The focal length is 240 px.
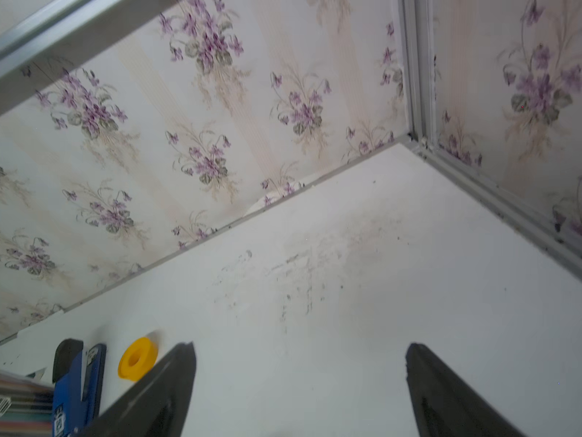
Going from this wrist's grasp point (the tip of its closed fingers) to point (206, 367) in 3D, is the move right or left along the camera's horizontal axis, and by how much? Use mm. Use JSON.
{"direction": "left", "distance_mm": 120}

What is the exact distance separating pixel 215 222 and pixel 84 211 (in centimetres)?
26.4

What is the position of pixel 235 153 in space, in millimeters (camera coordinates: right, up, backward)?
(-116, 126, -513)

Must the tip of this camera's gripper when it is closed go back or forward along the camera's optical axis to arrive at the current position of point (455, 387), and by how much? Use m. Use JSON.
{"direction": "back", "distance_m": 0.026}

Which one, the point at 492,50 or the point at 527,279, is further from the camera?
the point at 492,50

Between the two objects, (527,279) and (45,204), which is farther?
(45,204)

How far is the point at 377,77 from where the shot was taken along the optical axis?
0.479 metres

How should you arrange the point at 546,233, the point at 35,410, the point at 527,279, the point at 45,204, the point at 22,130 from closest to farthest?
the point at 527,279, the point at 546,233, the point at 35,410, the point at 22,130, the point at 45,204

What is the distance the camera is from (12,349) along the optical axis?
0.575 m

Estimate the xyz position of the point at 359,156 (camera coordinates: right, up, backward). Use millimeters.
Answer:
(160, 134, -564)

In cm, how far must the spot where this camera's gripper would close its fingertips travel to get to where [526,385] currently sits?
24.7

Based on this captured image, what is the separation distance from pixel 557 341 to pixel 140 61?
629 millimetres

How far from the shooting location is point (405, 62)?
0.463 m

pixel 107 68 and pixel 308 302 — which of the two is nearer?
pixel 308 302

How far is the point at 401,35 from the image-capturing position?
1.451 feet

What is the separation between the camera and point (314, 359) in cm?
29.3

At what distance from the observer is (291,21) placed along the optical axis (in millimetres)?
409

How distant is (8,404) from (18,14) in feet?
1.597

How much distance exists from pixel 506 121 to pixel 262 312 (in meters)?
0.437

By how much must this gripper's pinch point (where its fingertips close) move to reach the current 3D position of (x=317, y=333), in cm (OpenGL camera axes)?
(3.1, -8.7, -21.8)

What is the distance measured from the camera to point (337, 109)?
49.9cm

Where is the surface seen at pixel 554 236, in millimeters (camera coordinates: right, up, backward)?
(352, -23, -321)

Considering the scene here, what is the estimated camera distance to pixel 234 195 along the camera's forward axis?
56.0 centimetres

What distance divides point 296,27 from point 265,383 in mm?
504

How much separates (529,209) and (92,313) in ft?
2.757

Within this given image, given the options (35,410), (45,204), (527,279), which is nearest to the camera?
(527,279)

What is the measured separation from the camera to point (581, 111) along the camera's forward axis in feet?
0.845
